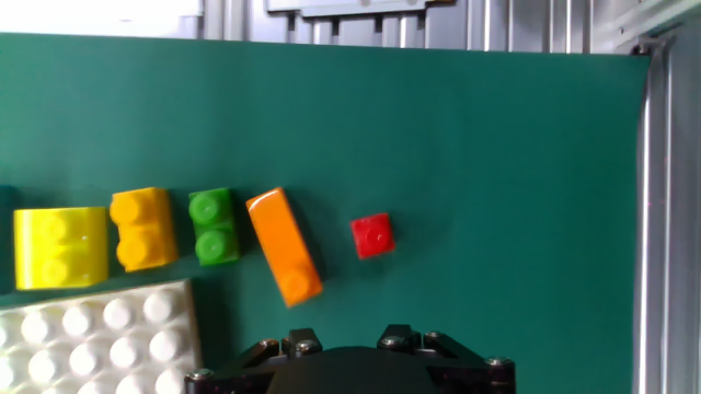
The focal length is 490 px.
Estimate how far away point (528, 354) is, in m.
0.441
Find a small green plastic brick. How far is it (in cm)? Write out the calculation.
Position in the image: (210, 203)
Opposite edges: (207, 190), (219, 262)
Size in the image = sqrt((219 - 207)^2 + (262 - 190)^2) = 73 px
Real size: about 5.8 cm
Depth = focal length * real size / size in the image = 490 * 5.8 / 73 = 38.9 cm
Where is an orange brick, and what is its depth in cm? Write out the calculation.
Position in the image: (276, 228)
Opposite edges: (262, 195), (305, 299)
Size in the image = sqrt((305 - 262)^2 + (299 - 195)^2) = 113 px
Real size: about 9.0 cm
Depth = focal length * real size / size in the image = 490 * 9.0 / 113 = 39.0 cm
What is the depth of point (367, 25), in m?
0.427
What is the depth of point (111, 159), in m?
0.419
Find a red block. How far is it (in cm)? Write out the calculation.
Position in the image: (370, 228)
Opposite edges: (368, 217), (378, 254)
Size in the image = sqrt((378 - 368)^2 + (254 - 217)^2) = 38 px
Real size: about 3.1 cm
Depth = focal length * real size / size in the image = 490 * 3.1 / 38 = 40.0 cm
